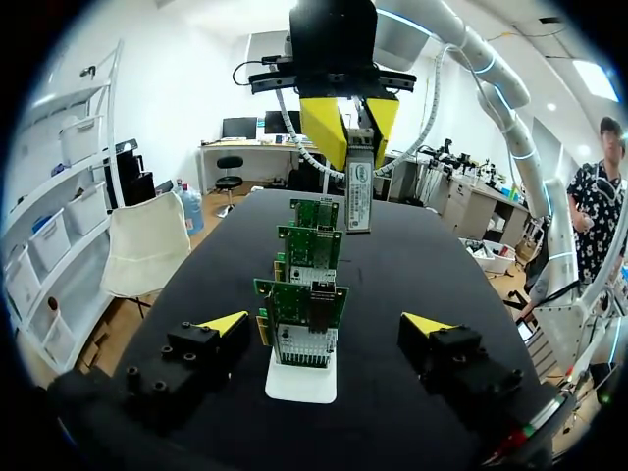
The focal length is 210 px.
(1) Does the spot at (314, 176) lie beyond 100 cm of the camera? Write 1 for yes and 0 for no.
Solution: 1
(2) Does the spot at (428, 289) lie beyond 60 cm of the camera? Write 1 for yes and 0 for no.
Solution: 0
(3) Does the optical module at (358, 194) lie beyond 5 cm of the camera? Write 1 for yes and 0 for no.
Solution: 1
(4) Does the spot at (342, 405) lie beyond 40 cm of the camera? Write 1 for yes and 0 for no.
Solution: 0
